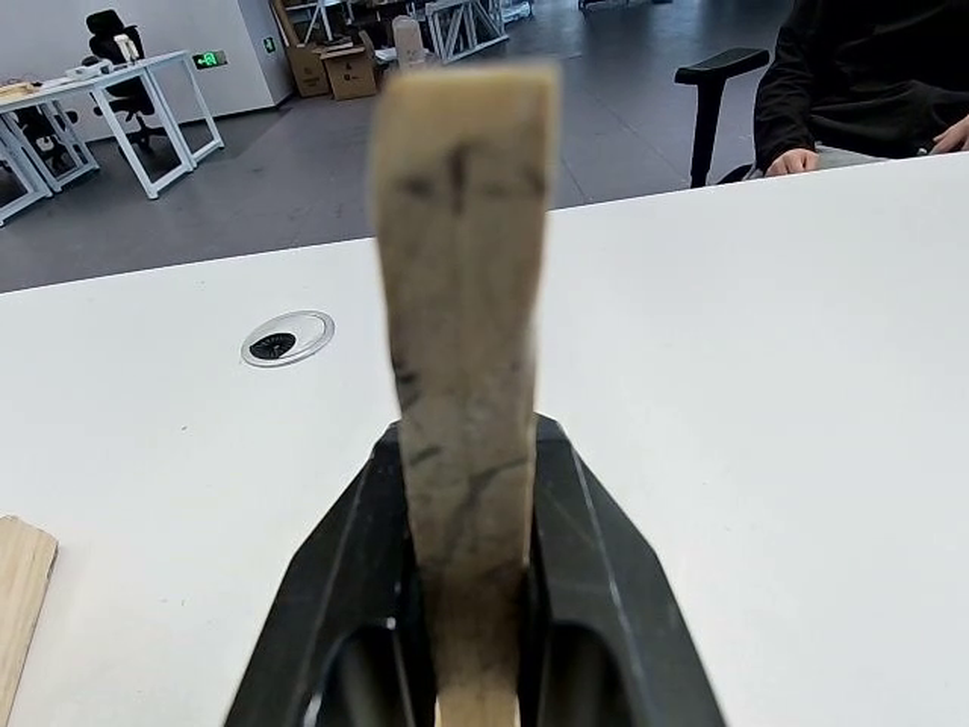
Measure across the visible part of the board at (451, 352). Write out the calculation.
Physical span ≈ 6.9 cm
Endpoints: (434, 657), (468, 72)
Span in the image = sqrt((468 - 434)^2 + (657 - 72)^2) = 586 px
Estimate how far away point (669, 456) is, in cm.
19.1
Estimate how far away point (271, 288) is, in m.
0.339
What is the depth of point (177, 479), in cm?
21.8
